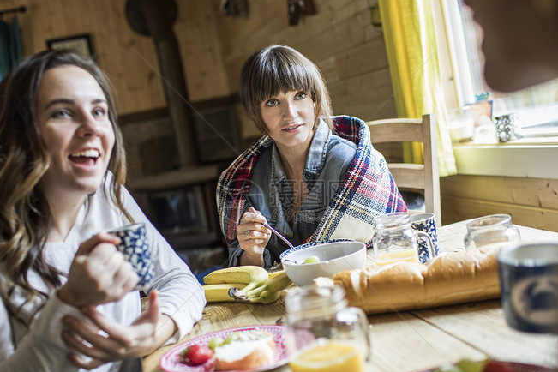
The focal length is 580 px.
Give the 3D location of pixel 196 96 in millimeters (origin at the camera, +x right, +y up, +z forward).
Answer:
(-762, 829, 5456)

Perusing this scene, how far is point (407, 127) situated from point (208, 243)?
2.85 m

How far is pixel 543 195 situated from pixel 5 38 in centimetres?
450

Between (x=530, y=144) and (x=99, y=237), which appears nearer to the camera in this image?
(x=99, y=237)

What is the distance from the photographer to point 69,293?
0.71m

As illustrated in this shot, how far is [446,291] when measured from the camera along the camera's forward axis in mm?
831

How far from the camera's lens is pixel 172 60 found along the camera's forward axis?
193 inches

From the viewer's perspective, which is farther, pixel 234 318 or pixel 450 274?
pixel 234 318

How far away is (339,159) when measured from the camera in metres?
1.59

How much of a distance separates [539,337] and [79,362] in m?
0.56

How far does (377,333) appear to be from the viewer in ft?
2.60

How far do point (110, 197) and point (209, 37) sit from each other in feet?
15.3

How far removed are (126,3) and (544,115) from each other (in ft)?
13.5

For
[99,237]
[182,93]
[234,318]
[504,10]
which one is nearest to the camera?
[504,10]

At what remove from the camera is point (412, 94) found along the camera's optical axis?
222 centimetres

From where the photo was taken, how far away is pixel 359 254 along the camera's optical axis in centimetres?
101

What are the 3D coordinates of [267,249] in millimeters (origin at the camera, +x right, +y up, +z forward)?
(-30, -168, 1552)

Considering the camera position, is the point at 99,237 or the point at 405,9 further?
the point at 405,9

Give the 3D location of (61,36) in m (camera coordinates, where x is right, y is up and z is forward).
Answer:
(-1.92, 1.32, 5.21)

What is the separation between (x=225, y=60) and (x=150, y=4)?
32.2 inches

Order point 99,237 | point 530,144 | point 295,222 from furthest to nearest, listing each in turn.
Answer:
point 530,144 > point 295,222 > point 99,237

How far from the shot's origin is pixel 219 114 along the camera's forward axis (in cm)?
544

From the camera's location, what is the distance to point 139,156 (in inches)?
209
